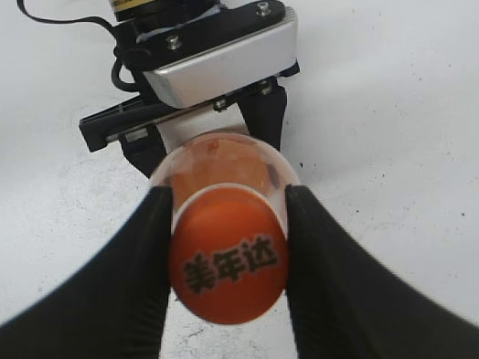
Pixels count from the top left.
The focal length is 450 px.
How far is the orange cap at (228, 264) from the end effector fingertips? (Unit: millimeters) Format: JSON
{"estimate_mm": 24}

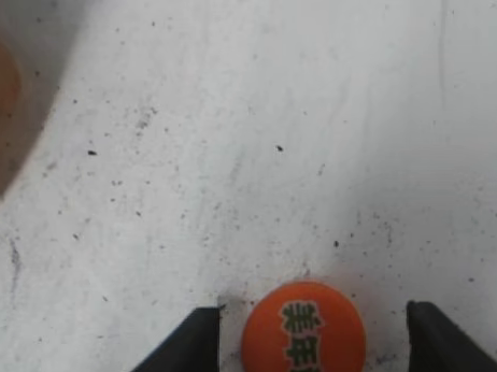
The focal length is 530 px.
How far is the cap at (302, 345) from the end effector fingertips? (Unit: millimeters) Format: JSON
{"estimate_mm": 4}

